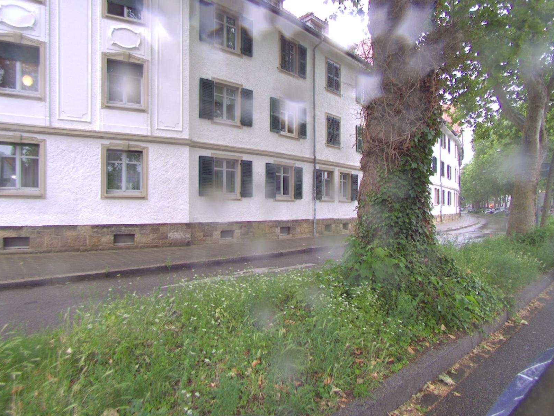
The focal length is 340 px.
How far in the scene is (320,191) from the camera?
18.1 m

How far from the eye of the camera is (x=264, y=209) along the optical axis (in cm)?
1538

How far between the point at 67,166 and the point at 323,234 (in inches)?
485

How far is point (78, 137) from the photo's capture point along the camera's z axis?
10856mm

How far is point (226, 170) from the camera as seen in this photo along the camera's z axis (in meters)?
14.2

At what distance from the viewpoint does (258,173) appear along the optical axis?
1510 centimetres

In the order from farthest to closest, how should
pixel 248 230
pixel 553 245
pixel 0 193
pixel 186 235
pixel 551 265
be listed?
pixel 248 230 > pixel 186 235 > pixel 0 193 > pixel 553 245 > pixel 551 265

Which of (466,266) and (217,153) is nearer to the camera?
(466,266)

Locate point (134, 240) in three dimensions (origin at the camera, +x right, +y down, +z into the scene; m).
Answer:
(-4.96, 1.08, 11.71)

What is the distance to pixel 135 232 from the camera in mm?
11648

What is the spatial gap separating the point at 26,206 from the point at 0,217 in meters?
0.73

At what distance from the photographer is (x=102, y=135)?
11.1 m

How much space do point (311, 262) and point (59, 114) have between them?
9155 millimetres

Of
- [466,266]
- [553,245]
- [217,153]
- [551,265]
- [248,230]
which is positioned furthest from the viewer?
[248,230]

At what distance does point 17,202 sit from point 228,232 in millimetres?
7349

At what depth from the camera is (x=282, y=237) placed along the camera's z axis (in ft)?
52.6

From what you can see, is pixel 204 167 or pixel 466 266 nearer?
pixel 466 266

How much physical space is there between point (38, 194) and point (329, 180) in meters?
14.0

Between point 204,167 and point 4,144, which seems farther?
point 204,167

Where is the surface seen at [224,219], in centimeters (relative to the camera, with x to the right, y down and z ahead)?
(-215, 47, 1390)

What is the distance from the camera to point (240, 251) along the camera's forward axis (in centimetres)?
1145

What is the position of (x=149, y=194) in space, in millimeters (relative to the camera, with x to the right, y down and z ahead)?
(-4570, -461, 11978)

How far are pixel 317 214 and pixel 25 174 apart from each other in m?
12.9
